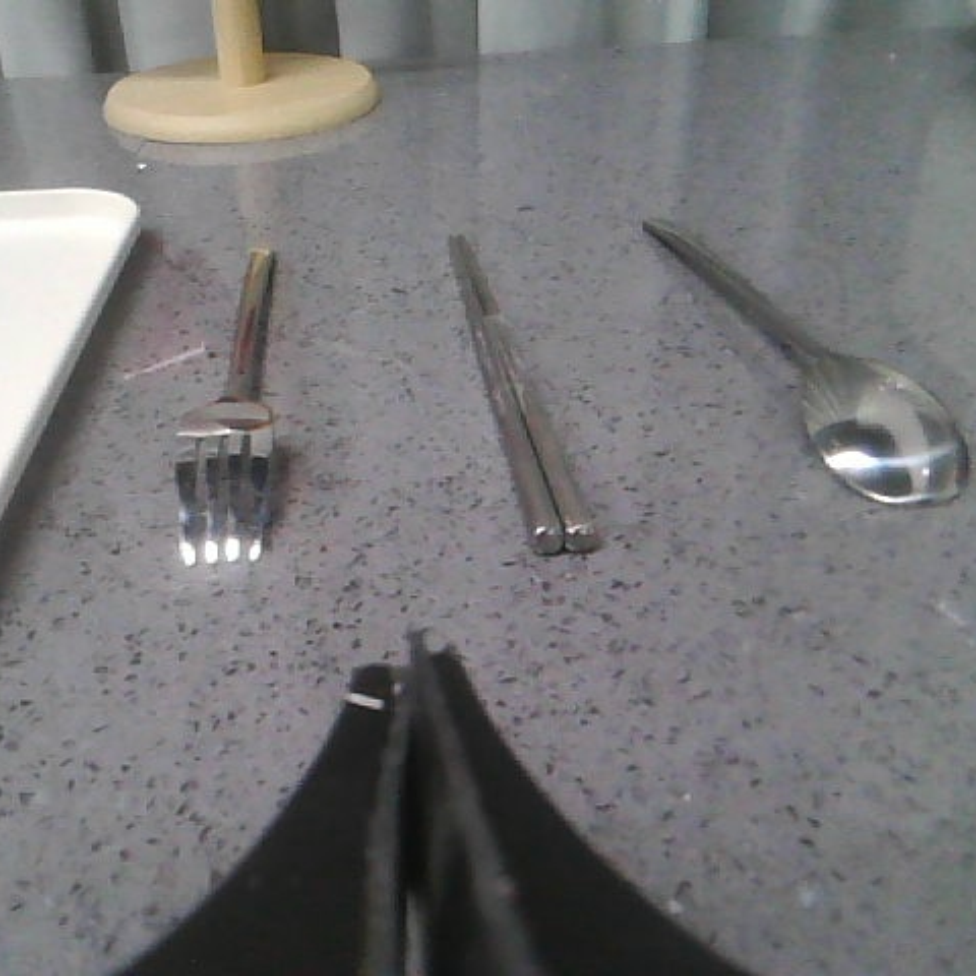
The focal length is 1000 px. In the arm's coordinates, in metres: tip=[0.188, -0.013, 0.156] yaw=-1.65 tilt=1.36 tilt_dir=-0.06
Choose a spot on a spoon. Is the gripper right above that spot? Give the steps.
Spoon: pixel (830, 379)
Spot straight below the gripper: below the picture
Error right in the picture ≈ 0.110 m
Error up in the picture ≈ 0.160 m
Picture right, in the arm's axes = (cos(yaw), sin(yaw)) = (cos(-1.65), sin(-1.65)) = (-0.079, -0.997)
Picture up, in the arm's axes = (-sin(yaw), cos(yaw)) = (0.997, -0.079)
Move = error right · picture right + error up · picture up = 0.110 · (-0.079, -0.997) + 0.160 · (0.997, -0.079) = (0.151, -0.122) m
Goal = tip + move = (0.188, -0.013) + (0.151, -0.122) = (0.339, -0.135) m
Distance to move = √(0.151² + (-0.122)²) = 0.194 m
Lined up (within 0.02 m)? 0.194 ≥ 0.02, so no
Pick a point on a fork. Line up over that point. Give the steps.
Fork: pixel (230, 436)
Spot straight below the gripper: below the picture
Error right in the picture ≈ -0.046 m
Error up in the picture ≈ 0.125 m
Picture right, in the arm's axes = (cos(yaw), sin(yaw)) = (cos(-1.65), sin(-1.65)) = (-0.079, -0.997)
Picture up, in the arm's axes = (-sin(yaw), cos(yaw)) = (0.997, -0.079)
Move = error right · picture right + error up · picture up = -0.046 · (-0.079, -0.997) + 0.125 · (0.997, -0.079) = (0.128, 0.036) m
Goal = tip + move = (0.188, -0.013) + (0.128, 0.036) = (0.316, 0.023) m
Distance to move = √(0.128² + 0.036²) = 0.133 m
Lined up to begin with (within 0.02 m)? 0.133 ≥ 0.02, so no
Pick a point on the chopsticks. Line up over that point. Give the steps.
Chopsticks: pixel (519, 407)
Spot straight below the gripper: below the picture
Error right in the picture ≈ 0.026 m
Error up in the picture ≈ 0.154 m
Picture right, in the arm's axes = (cos(yaw), sin(yaw)) = (cos(-1.65), sin(-1.65)) = (-0.079, -0.997)
Picture up, in the arm's axes = (-sin(yaw), cos(yaw)) = (0.997, -0.079)
Move = error right · picture right + error up · picture up = 0.026 · (-0.079, -0.997) + 0.154 · (0.997, -0.079) = (0.151, -0.038) m
Goal = tip + move = (0.188, -0.013) + (0.151, -0.038) = (0.339, -0.051) m
Distance to move = √(0.151² + (-0.038)²) = 0.156 m
Lined up to begin with (within 0.02 m)? 0.156 ≥ 0.02, so no
